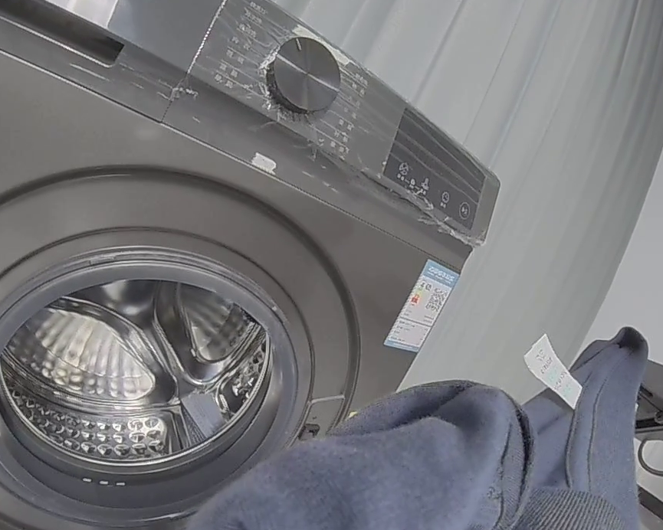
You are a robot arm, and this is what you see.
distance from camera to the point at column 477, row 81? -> ~104.2 centimeters
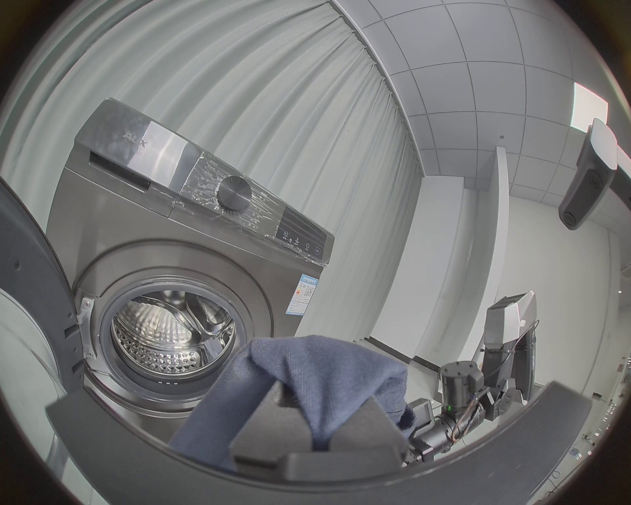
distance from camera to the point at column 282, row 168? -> ~83.6 centimeters
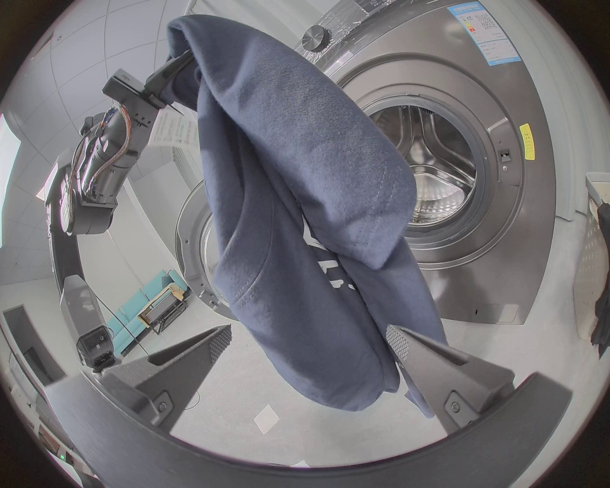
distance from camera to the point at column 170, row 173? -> ~304.8 centimeters
